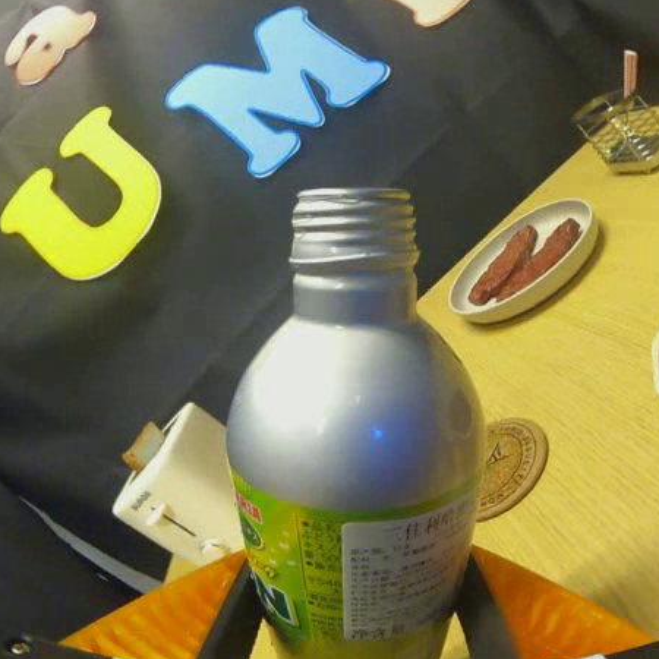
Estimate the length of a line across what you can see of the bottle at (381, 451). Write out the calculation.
Actual span ≈ 5.4 cm
Endpoints: (227, 451), (482, 451)
Span in pixels = 482 - 227 = 255 px
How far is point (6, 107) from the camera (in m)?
0.601
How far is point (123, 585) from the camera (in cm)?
77.6
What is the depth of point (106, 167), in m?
0.675
